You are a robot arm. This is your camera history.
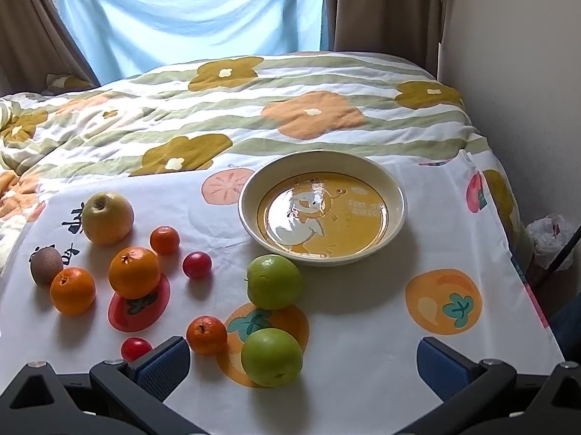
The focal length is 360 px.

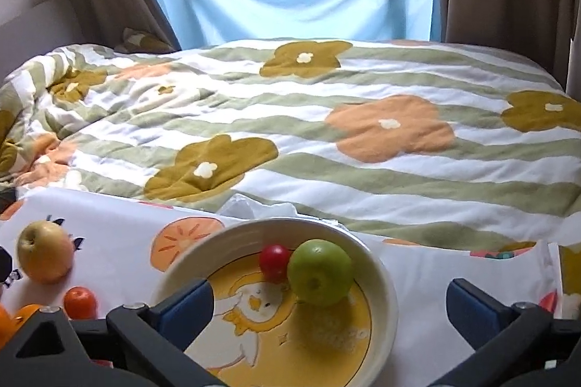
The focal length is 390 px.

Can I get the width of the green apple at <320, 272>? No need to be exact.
5cm

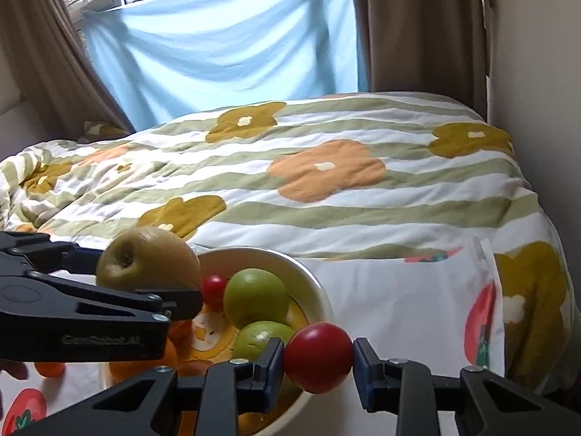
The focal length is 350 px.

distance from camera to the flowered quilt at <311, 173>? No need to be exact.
81cm

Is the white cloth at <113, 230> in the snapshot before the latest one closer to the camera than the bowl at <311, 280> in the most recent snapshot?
No

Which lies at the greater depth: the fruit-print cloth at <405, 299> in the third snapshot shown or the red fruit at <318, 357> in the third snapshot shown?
The fruit-print cloth

